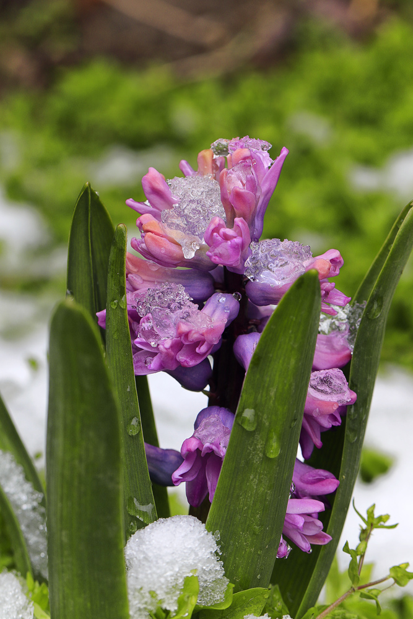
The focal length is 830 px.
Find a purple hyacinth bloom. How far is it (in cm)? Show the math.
Position in the image: (175, 327)
Edge pixels: (133, 338), (238, 309)
Size in the image = √((238 - 133)² + (338 - 309)²) = 109 px
Physical size ≈ 2.6 cm
Distance = focal length · physical size / size in the image = 830 · 2.6 / 109 = 19.8 cm
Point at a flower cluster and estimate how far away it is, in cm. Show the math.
Position in the image: (231, 312)
Edge pixels: (200, 154), (283, 553)
Size in the image = √((283 - 200)² + (553 - 154)²) = 408 px
Physical size ≈ 10.3 cm
Distance = focal length · physical size / size in the image = 830 · 10.3 / 408 = 21.0 cm
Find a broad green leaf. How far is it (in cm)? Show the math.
Position in the image: (265, 439)
Edge pixels: (236, 588), (305, 273)
Size in the image = √((305 - 236)² + (588 - 273)²) = 322 px
Physical size ≈ 7.6 cm
Distance = focal length · physical size / size in the image = 830 · 7.6 / 322 = 19.6 cm
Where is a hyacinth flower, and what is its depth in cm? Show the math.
Position in the image: (286, 269)
Edge pixels: (246, 265), (350, 299)
Size in the image = √((350 - 246)² + (299 - 265)²) = 109 px
Physical size ≈ 2.7 cm
Distance = focal length · physical size / size in the image = 830 · 2.7 / 109 = 20.6 cm
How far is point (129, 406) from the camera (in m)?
0.205
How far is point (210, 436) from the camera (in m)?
0.203
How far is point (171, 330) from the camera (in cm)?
19.8
